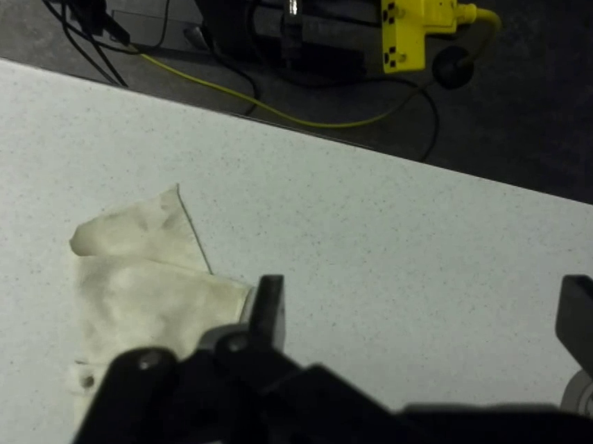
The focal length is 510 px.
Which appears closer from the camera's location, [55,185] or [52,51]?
[55,185]

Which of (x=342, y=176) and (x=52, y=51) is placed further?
(x=52, y=51)

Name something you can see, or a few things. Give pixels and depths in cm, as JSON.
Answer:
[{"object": "towel", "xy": [152, 296], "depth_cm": 47.9}]

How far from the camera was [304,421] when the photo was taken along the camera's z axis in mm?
85

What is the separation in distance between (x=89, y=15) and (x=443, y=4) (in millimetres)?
380

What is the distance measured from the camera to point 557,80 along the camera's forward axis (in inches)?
55.02

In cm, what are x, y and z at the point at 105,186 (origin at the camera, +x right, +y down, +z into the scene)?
(-17.7, -3.3, 48.2)

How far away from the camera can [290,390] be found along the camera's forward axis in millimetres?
92

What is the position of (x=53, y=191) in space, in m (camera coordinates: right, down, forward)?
(-0.223, -0.028, 0.480)

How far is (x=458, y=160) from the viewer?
1.410m

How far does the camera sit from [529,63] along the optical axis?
1392 mm

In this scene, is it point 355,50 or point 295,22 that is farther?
point 355,50

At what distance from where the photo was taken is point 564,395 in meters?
0.513

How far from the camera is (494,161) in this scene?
1412 mm

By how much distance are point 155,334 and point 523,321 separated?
1.191 ft

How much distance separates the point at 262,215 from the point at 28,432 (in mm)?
315

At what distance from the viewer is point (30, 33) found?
1.406m

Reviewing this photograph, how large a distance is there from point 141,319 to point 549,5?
4.647 ft
